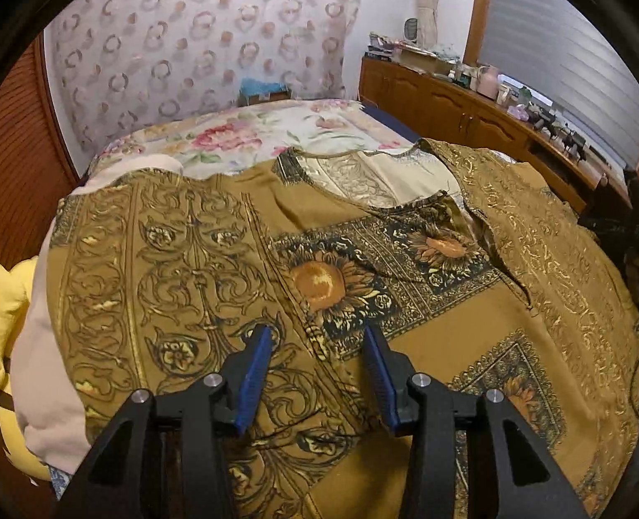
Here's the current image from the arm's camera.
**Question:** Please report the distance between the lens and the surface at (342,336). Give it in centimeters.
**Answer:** 13.3cm

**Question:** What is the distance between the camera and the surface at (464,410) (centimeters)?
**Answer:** 6.3cm

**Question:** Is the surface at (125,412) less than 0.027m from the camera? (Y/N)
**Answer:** N

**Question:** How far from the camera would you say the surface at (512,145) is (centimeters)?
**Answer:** 95.0cm

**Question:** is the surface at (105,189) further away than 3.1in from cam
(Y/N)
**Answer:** Y

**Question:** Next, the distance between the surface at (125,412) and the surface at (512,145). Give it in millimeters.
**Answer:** 1542mm

